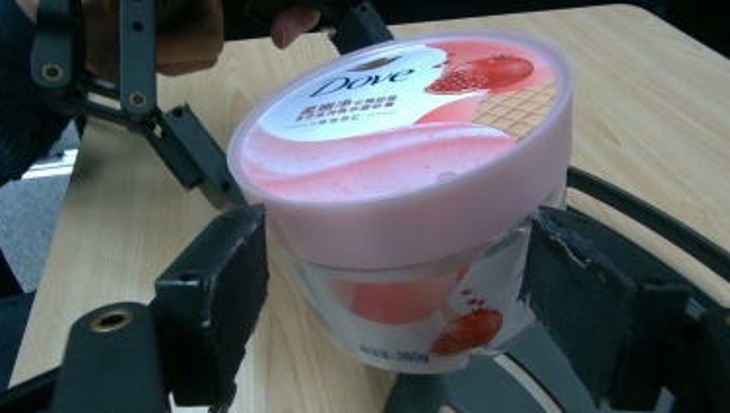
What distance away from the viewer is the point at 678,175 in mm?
310

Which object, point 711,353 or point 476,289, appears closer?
point 711,353

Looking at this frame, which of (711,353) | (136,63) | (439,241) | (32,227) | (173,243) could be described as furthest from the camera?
(32,227)

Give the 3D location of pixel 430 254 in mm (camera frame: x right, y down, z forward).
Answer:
(13, 10, 83)

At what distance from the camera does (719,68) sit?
41.6 centimetres

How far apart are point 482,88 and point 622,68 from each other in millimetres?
404

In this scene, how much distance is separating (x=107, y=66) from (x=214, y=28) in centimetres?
5.9

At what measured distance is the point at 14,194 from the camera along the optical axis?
1072 millimetres

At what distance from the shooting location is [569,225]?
8.2 cm

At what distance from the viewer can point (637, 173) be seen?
1.020 ft

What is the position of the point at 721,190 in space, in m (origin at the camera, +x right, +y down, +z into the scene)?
(0.250, -0.011, 0.300)

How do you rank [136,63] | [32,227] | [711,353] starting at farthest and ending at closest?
[32,227]
[136,63]
[711,353]

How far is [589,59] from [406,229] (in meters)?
0.43

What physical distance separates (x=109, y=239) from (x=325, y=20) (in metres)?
0.19

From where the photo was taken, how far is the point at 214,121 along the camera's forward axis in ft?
1.11

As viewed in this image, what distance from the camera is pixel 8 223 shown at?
1.01 m

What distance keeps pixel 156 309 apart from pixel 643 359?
0.07 m

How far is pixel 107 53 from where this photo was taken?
0.15 m

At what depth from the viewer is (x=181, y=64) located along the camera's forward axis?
0.20 metres

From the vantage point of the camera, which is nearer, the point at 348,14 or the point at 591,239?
the point at 591,239

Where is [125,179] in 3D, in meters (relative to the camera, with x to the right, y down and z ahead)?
(-0.167, -0.019, 0.288)

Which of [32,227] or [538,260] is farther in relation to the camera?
[32,227]

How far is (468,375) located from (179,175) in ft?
0.52
